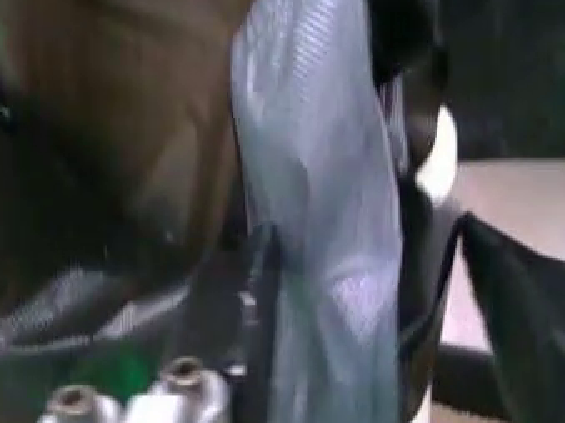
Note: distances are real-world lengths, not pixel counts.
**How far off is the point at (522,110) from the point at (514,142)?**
1.7 cm

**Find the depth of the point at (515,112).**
35.5 cm

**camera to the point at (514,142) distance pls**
36.0 cm

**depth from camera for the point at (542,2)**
33.1 cm

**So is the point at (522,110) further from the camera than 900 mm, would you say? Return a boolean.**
false

